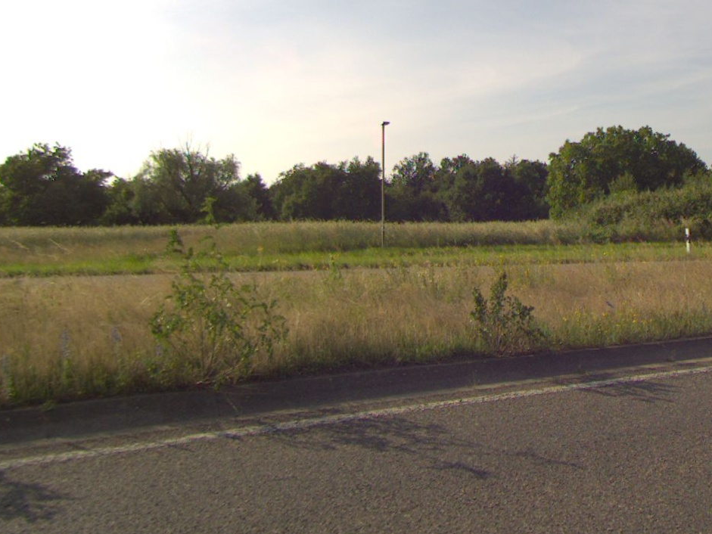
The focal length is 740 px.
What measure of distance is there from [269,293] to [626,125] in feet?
245

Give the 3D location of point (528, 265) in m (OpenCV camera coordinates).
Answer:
(2.15, 0.00, 9.16)

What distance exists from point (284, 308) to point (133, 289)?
141cm

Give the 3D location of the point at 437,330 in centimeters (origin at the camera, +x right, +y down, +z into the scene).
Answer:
(73, 53, 656)

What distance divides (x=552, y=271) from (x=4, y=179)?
79761 millimetres

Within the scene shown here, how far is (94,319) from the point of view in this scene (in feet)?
20.8

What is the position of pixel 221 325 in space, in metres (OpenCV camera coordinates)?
(-1.02, 0.43, 6.18)

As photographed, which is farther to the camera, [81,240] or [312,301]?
[81,240]

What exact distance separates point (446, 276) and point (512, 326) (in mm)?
1899

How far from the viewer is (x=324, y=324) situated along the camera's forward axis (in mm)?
6436

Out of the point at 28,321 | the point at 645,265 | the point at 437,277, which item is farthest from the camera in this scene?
the point at 645,265

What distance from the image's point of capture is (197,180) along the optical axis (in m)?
73.1

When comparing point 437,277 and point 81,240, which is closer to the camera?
point 437,277

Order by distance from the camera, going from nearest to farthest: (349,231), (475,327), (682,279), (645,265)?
(475,327) < (682,279) < (645,265) < (349,231)

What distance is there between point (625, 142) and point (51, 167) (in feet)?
187

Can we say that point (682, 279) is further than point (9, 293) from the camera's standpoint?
Yes

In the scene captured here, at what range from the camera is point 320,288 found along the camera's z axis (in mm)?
7656

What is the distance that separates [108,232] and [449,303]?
90.2 feet

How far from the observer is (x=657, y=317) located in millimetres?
7347

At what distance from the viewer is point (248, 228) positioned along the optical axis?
98.7 feet

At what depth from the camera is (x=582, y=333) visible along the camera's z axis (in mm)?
6772

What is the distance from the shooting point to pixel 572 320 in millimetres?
6882

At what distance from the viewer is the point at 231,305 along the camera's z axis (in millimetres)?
6764
